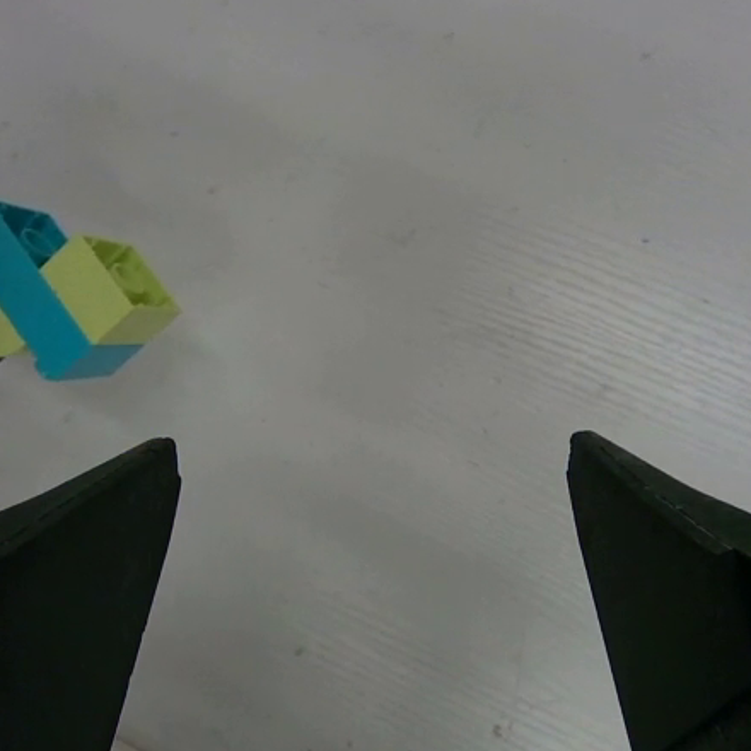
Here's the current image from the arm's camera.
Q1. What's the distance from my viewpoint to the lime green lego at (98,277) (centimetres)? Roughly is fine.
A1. 22 cm

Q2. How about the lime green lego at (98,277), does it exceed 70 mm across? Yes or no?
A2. no

